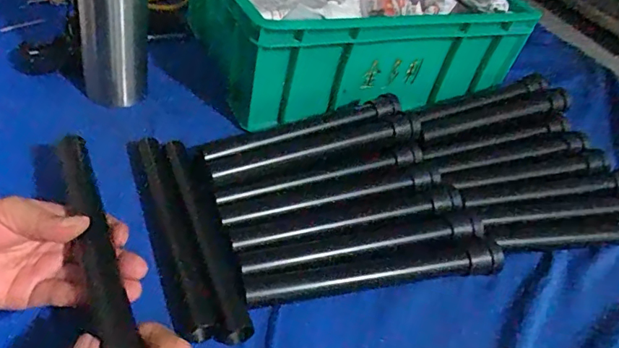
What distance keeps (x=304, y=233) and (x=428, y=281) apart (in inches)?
4.73

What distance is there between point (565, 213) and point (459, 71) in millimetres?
227

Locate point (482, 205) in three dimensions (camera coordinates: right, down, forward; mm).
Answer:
(184, 32, 528)

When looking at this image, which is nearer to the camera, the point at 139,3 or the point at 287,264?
the point at 287,264

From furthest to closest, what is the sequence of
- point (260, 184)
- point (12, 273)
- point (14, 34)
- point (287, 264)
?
1. point (14, 34)
2. point (260, 184)
3. point (287, 264)
4. point (12, 273)

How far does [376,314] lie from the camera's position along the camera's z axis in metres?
0.422

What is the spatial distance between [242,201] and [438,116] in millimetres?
278

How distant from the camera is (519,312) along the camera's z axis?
17.66 inches

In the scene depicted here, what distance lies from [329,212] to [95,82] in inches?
12.17

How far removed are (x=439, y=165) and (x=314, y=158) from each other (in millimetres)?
154

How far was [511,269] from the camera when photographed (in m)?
0.480

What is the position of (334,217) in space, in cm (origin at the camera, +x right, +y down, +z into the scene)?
(2.3, 4.2, 47.4)

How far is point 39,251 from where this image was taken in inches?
14.17

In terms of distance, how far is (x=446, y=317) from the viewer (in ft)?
1.415

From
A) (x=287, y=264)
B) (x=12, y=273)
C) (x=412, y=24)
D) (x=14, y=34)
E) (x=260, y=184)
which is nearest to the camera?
(x=12, y=273)

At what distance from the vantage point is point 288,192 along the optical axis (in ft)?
1.592

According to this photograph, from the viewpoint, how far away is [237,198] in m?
0.458

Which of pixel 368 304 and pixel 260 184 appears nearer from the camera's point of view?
pixel 368 304

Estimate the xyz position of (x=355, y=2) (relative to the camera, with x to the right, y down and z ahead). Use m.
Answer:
(0.055, -0.209, 0.577)

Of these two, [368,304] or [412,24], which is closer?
[368,304]

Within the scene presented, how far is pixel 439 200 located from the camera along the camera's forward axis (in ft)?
1.694

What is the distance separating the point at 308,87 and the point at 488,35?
25.1cm

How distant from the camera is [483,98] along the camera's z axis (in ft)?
2.074
